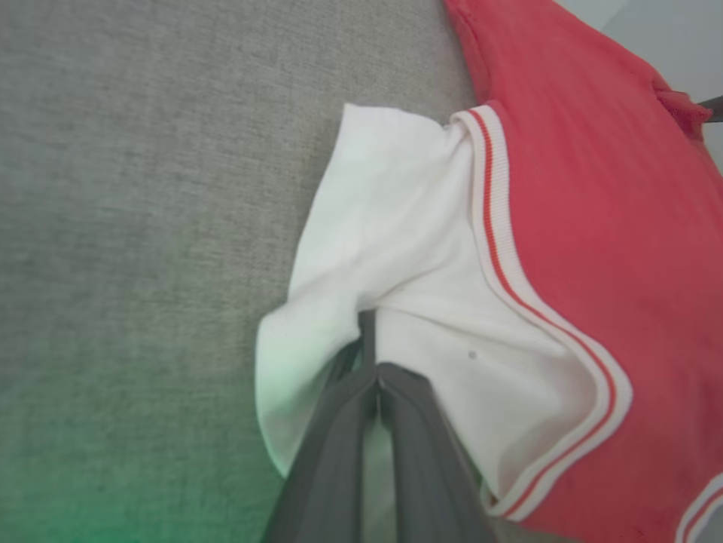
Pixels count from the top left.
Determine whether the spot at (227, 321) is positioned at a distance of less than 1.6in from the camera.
nope
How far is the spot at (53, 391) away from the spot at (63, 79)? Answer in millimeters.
73mm
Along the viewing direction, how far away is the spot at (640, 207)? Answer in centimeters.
18.6cm
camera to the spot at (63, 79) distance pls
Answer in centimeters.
9.0cm
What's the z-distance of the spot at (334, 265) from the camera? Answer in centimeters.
9.9cm
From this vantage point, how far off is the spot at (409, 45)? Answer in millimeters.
148mm
